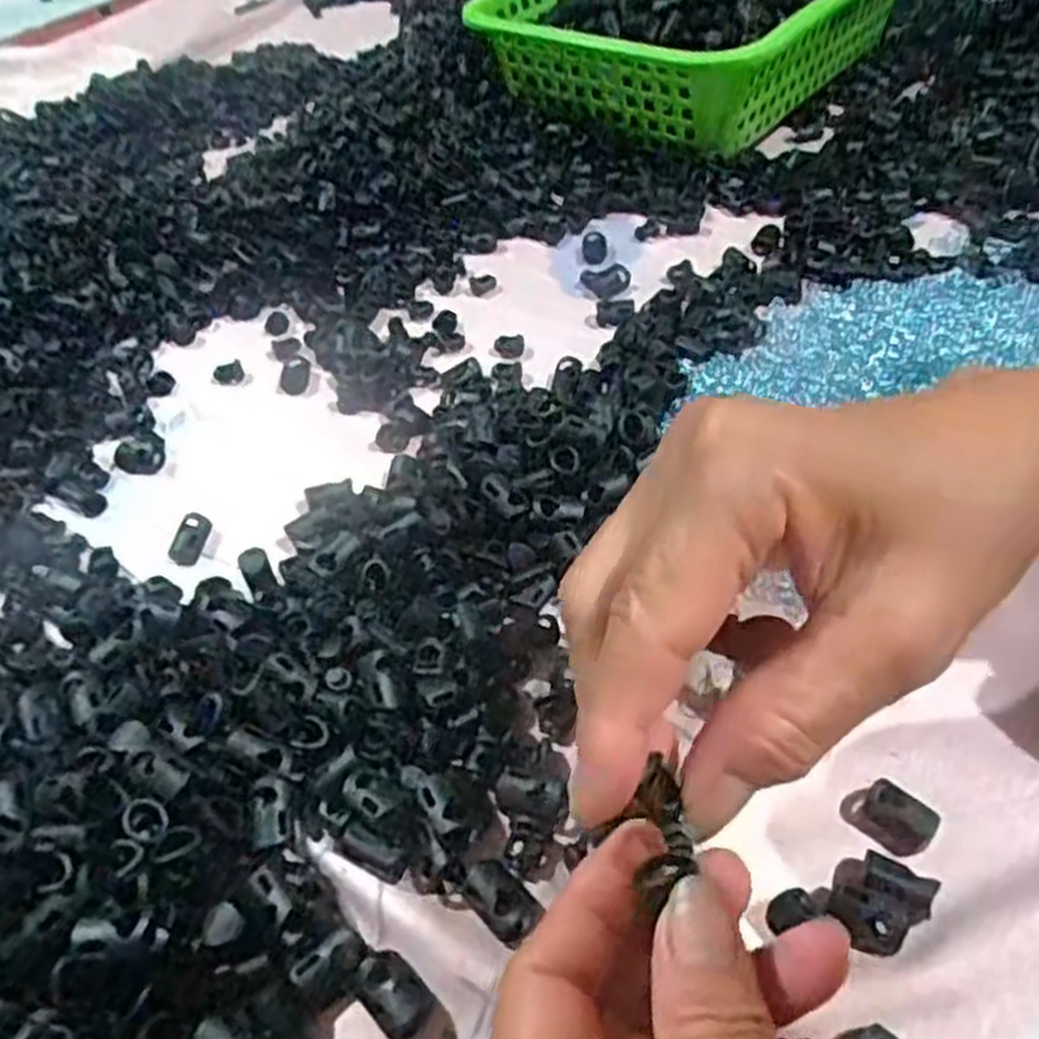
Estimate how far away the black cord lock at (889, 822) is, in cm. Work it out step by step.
Edges: (850, 793), (929, 846)
Physical span ≈ 2.7 cm
Span in the image = √((929 - 850)² + (846 - 793)²) = 95 px
Focal length ≈ 890 px
Distance = focal length · physical span / span in the image = 890 · 2.7 / 95 = 25.3 cm
